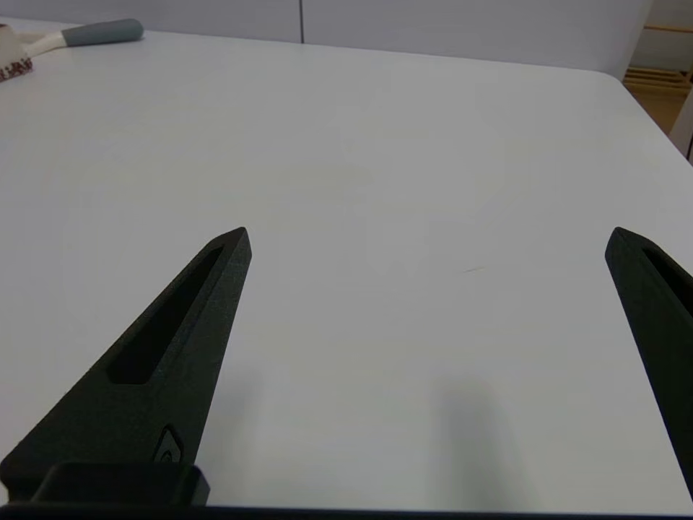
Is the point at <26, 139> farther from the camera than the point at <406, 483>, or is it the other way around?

The point at <26, 139>.

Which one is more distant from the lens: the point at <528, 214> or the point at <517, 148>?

The point at <517, 148>.

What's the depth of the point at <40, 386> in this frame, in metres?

0.211 meters.

